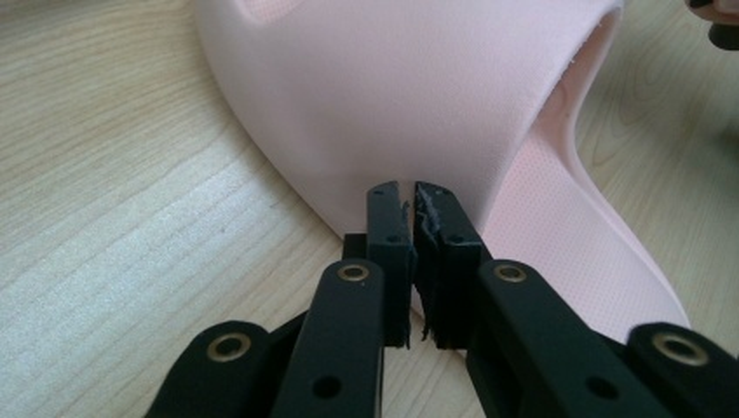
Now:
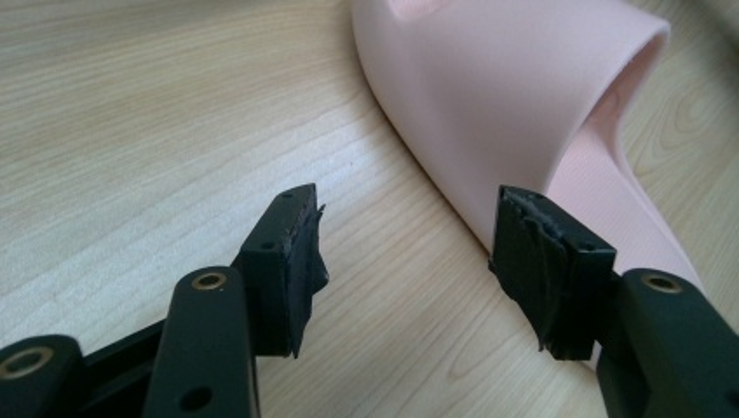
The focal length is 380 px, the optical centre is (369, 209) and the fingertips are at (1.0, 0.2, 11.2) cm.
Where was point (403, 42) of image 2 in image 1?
[258, 52]
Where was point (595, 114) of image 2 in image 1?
[538, 113]
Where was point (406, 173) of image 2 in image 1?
[303, 228]
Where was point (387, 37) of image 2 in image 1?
[238, 47]
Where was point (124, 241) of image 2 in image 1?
out of view
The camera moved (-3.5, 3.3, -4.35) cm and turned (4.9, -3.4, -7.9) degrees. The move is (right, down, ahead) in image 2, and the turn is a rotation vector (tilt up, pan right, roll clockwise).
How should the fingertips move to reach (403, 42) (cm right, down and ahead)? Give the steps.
In image 1: (258, 52)
Lens distortion: small
Corrected for the turn = (258, 52) rotated by (-4.9, 3.4, 7.9) degrees = (304, 79)
Parallax in x = 304 − 403 = -99 px
Pixels from centre = 304 − 369 = -65 px
Depth = (focal length × move right − pixels from centre × move ahead) ÷ parallax = (380 × (-3.5) − (-65) × (-4.35)) ÷ (-99) = (-1330 − 282.75) ÷ (-99) = -1612.75 ÷ (-99) = 16.3 cm
Right of the camera = (x − centre x) × depth ÷ focal length = (403 − 369) × 16.3 ÷ 380 = 1.5 cm
Down from the camera = (y − centre y) × depth ÷ focal length = (42 − 209) × 16.3 ÷ 380 = -7.2 cm
Offset = (right, down, depth) − fingertips = (1.5, -7.2, 16.3) − (1.0, 0.2, 11.2) = (0.5, -7.4, 5.1) cm
Between the fingers? no
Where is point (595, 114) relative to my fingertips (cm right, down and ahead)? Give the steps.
In image 1: (538, 113)
Lens distortion: small
Corrected for the turn = (538, 113) rotated by (-4.9, 3.4, 7.9) degrees = (573, 170)
Parallax in y = 170 − 114 = 56 px
Pixels from centre = 170 − 209 = -39 px
Depth = (focal length × move down − pixels from centre × move ahead) ÷ parallax = (380 × 3.3 − (-39) × (-4.35)) ÷ 56 = (1254 − 169.65) ÷ 56 = 1084.35 ÷ 56 = 19.4 cm
Right of the camera = (x − centre x) × depth ÷ focal length = (595 − 369) × 19.4 ÷ 380 = 11.5 cm
Down from the camera = (y − centre y) × depth ÷ focal length = (114 − 209) × 19.4 ÷ 380 = -4.8 cm
Offset = (right, down, depth) − fingertips = (11.5, -4.8, 19.4) − (1.0, 0.2, 11.2) = (10.5, -5.0, 8.2) cm
Between the fingers? no
